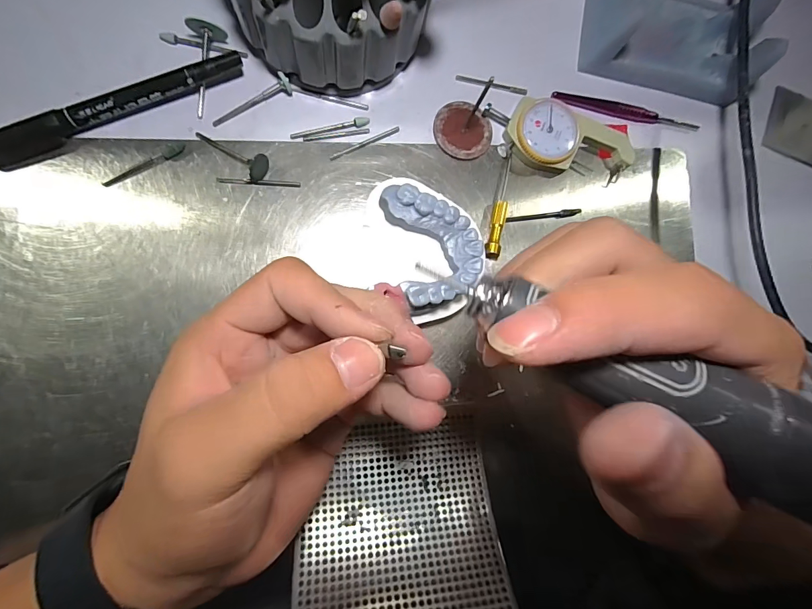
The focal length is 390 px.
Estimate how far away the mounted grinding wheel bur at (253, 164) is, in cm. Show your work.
Opposite edges: (197, 132), (258, 182)
Physical span ≈ 4.2 cm
Span in pixels = √((258 - 197)² + (182 - 132)²) = 79 px
Distance from the camera = focal length × physical span / span in pixels = 390 × 4.2 / 79 = 20.7 cm
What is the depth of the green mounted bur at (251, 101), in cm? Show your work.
Opposite edges: (213, 127), (283, 73)
Physical span ≈ 4.8 cm
Span in pixels = √((283 - 213)² + (127 - 73)²) = 88 px
Distance from the camera = focal length × physical span / span in pixels = 390 × 4.8 / 88 = 21.3 cm
